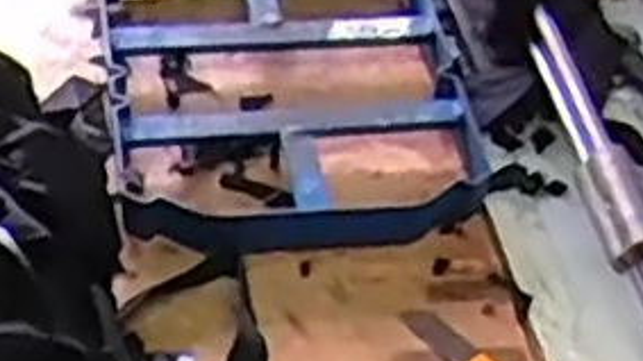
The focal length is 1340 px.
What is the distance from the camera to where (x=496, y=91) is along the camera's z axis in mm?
875

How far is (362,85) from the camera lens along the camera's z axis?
34.31 inches

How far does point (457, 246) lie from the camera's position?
2.607 ft

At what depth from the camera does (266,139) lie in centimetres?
80.5

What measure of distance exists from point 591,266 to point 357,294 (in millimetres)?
133

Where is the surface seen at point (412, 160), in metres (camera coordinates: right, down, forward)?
(0.056, -0.012, 0.840)

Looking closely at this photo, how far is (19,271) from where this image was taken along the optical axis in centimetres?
55.2

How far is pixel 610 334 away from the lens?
29.30 inches

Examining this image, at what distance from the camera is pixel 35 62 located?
0.866 metres

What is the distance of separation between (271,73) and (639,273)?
27.5 centimetres

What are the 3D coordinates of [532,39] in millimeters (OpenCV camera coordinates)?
(129, -86, 843)

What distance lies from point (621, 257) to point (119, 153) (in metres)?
0.291

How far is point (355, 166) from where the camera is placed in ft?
2.725

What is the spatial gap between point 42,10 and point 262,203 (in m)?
0.224

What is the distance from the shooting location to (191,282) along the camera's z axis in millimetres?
747

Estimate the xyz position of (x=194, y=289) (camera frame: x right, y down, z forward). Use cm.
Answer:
(-7.1, 6.1, 74.3)
